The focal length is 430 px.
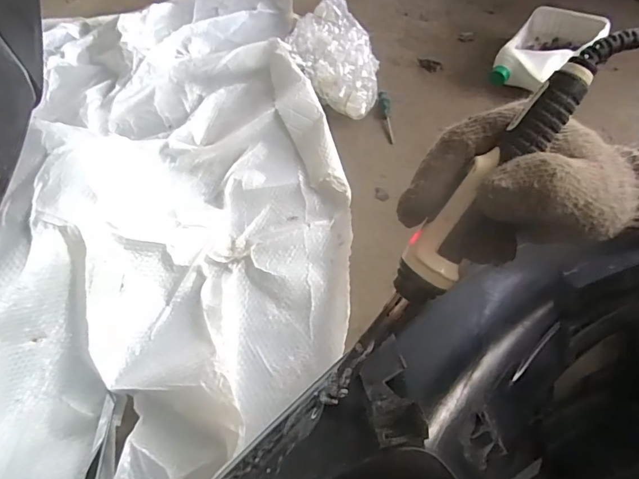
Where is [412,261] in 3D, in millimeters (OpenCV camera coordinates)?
(48, 11, 227)

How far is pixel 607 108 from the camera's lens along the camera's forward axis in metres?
1.143

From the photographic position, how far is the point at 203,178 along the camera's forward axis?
1144mm

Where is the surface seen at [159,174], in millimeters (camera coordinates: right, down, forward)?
(-410, -167, 1097)

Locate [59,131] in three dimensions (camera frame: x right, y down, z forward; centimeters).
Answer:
(-58.8, -24.4, 96.7)

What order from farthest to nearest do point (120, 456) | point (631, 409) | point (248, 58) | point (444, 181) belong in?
point (248, 58)
point (120, 456)
point (631, 409)
point (444, 181)

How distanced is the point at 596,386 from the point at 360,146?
33.92 inches

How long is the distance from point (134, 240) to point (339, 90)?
2.197ft

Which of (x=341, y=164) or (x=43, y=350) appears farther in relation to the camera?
(x=341, y=164)

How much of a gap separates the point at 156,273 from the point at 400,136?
70.0 cm

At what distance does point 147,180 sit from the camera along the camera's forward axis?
3.416 feet

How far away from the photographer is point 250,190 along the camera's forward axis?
106.7 cm

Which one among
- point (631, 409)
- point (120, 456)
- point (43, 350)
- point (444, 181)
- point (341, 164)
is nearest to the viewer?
point (444, 181)

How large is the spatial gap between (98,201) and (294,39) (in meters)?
0.854

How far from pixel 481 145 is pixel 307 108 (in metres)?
1.008

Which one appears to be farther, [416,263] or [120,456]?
[120,456]

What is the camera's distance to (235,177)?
109.0 cm

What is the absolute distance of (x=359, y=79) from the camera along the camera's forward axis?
1200 mm

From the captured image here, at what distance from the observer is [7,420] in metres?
0.774

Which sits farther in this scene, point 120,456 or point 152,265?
point 152,265

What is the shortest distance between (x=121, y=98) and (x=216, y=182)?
478 millimetres

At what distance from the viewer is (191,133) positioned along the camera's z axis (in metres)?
1.224

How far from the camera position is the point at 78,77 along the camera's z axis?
4.851ft
